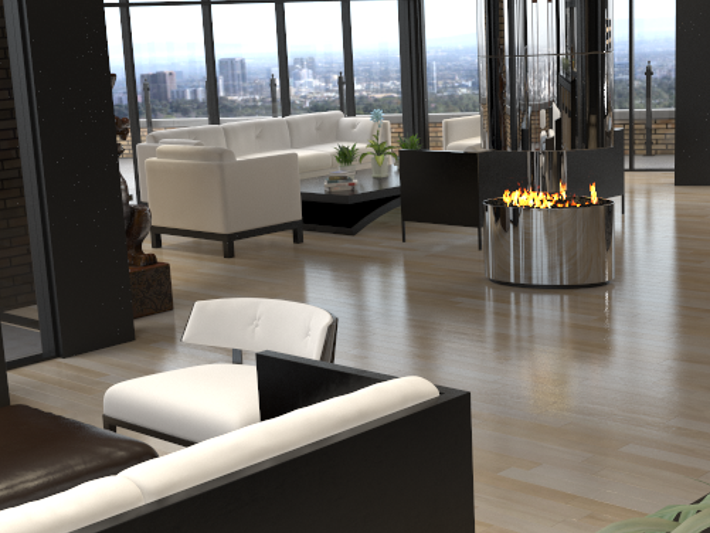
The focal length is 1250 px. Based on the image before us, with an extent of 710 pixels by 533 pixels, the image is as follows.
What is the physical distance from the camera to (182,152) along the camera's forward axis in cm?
1009

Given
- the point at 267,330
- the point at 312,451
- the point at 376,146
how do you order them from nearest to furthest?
the point at 312,451 → the point at 267,330 → the point at 376,146

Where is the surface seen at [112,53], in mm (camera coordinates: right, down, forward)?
(-2265, -1990, 11825)

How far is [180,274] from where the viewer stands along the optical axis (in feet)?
30.4

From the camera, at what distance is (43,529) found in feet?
8.03

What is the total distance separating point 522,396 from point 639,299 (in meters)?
2.13

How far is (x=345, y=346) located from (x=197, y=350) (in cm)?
82

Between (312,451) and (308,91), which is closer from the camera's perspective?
(312,451)

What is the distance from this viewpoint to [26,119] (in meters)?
6.74

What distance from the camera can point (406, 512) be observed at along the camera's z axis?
124 inches

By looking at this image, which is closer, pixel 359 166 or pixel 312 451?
pixel 312 451

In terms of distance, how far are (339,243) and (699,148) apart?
431cm

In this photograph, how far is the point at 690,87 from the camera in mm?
12410

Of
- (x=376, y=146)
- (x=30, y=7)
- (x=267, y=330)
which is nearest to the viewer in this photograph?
(x=267, y=330)

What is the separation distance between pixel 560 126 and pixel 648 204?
12.9 ft

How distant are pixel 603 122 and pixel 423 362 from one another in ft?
7.59

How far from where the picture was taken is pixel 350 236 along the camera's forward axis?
10599 millimetres

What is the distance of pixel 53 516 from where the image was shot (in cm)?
248

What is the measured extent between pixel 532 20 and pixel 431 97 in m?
7.07

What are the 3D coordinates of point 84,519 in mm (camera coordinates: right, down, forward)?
(-546, 511, 2512)

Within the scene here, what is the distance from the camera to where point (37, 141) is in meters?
6.73

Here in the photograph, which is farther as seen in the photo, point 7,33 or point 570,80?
point 570,80

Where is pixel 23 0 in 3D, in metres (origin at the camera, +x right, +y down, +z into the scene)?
(-1.72, -1.38, 6.59)
